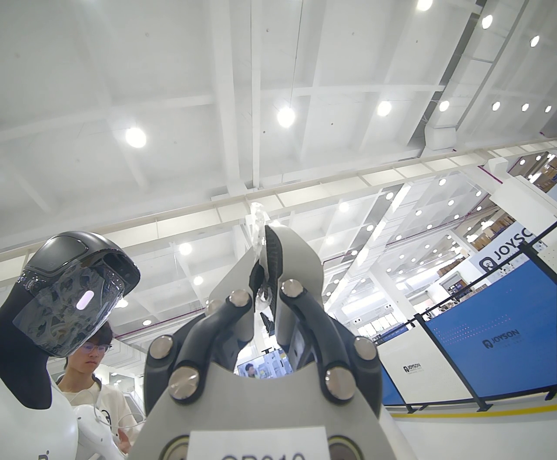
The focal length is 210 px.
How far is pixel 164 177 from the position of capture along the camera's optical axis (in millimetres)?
4297

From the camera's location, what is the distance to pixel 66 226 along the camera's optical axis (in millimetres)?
3953

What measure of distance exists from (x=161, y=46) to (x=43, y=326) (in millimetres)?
4215

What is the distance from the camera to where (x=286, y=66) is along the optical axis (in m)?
3.572

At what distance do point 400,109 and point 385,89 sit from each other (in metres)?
0.875

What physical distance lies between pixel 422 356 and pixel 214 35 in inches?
194.96

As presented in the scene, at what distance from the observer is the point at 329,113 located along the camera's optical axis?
4.369 m

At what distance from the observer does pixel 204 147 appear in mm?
4125

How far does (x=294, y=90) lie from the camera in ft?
12.524

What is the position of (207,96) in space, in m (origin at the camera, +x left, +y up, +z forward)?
(1.098, 2.360, 3.520)

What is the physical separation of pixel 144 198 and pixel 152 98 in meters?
1.918

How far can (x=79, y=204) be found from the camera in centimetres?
406.8

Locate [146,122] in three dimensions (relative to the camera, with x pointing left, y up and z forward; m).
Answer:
(2.176, 1.925, 3.545)

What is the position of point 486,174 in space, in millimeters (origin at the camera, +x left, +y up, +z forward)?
(-6041, 1639, 5363)

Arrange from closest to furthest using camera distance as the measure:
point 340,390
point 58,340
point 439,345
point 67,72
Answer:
point 340,390 < point 58,340 < point 439,345 < point 67,72

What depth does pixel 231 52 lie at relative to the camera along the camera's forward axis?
3047 millimetres

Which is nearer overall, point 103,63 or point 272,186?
point 103,63

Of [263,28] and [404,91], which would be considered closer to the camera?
[263,28]

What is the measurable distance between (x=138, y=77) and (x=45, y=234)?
348.0 centimetres

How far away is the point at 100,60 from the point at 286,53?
9.632ft

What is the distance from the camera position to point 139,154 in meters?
3.859

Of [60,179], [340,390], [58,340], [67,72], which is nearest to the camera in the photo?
[340,390]

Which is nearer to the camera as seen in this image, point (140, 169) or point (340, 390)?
point (340, 390)
